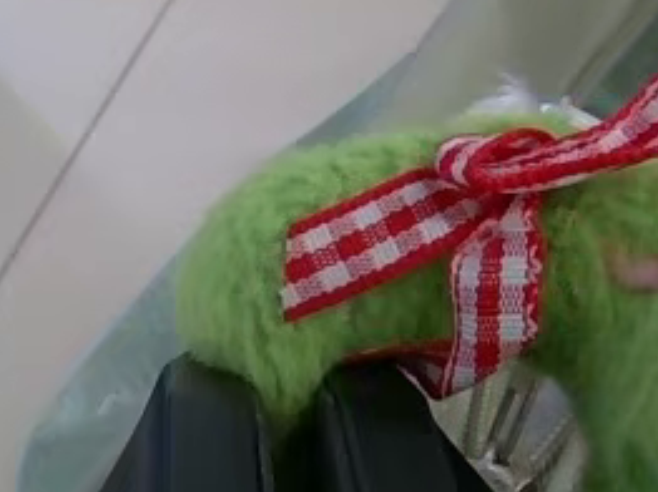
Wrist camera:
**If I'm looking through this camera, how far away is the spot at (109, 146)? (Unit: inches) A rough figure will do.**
15 in

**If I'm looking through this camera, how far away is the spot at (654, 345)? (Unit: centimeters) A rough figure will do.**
7 cm

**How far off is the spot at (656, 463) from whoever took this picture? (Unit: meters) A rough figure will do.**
0.07 m

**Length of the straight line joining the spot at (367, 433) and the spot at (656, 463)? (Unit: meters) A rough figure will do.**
0.02 m

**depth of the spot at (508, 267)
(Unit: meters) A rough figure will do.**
0.08 m

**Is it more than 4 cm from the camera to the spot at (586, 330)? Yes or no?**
yes

